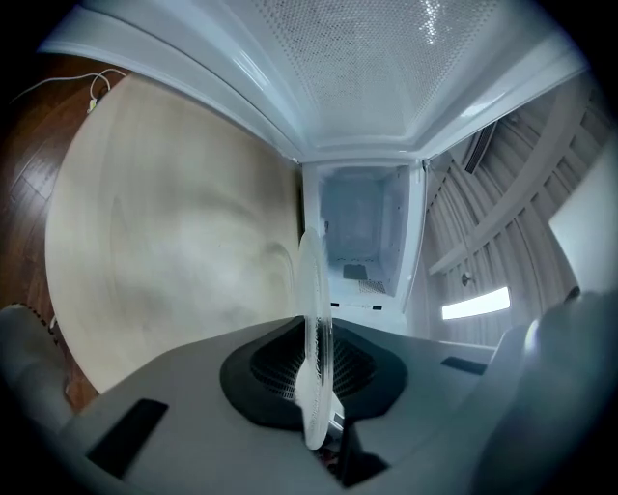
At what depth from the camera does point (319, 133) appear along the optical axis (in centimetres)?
16.3

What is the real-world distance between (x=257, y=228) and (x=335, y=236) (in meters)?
0.40

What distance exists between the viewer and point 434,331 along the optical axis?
6.899ft

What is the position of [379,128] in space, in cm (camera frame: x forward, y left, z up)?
(13.9, -8.6, 14.8)

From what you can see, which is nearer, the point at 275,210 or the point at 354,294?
the point at 275,210

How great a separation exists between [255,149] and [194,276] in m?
0.16

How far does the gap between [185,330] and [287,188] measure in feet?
0.81

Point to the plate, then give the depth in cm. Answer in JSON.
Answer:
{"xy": [312, 329], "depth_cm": 9.7}

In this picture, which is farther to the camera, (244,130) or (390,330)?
(390,330)

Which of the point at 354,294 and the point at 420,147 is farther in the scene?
the point at 354,294

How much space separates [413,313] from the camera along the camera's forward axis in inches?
93.86

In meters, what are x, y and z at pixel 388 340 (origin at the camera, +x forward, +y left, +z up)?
(0.063, -0.041, -0.048)

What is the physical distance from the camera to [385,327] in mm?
281

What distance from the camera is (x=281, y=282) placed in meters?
0.25

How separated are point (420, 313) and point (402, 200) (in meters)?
3.20

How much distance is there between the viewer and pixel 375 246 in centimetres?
50.9

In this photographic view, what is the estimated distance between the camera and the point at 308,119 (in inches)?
5.17

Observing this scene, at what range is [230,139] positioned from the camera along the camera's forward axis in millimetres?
115
